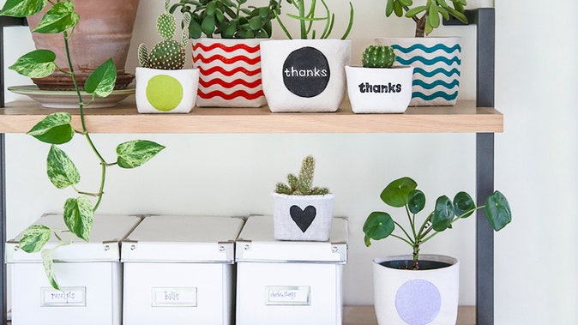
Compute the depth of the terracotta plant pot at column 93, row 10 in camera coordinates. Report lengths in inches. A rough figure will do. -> Its depth is about 69 in.
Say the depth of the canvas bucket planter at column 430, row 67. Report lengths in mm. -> The canvas bucket planter at column 430, row 67 sits about 1773 mm away.
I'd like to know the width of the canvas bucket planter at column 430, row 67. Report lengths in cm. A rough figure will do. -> Something like 12 cm.
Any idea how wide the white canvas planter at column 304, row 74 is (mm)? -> 127 mm wide.
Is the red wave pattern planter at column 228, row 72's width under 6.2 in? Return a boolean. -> True
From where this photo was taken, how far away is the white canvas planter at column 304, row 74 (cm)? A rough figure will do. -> It's about 171 cm away.
